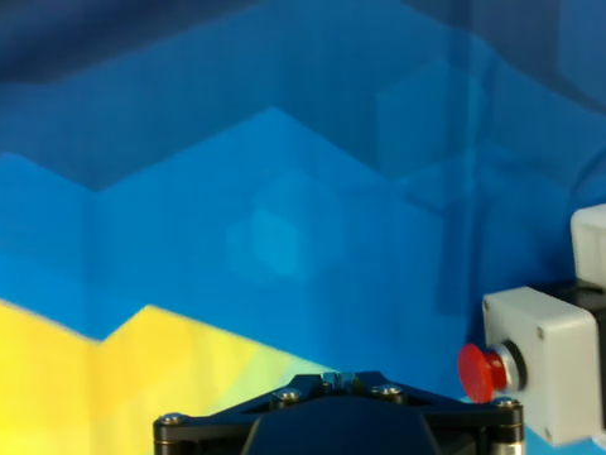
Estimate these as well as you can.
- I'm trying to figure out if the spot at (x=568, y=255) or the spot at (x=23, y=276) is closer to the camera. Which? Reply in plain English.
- The closer one is the spot at (x=23, y=276).
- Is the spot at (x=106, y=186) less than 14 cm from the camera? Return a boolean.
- False
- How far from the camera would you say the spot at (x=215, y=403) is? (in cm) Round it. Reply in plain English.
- About 34 cm.
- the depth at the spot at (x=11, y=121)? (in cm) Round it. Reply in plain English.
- Maybe 31 cm.
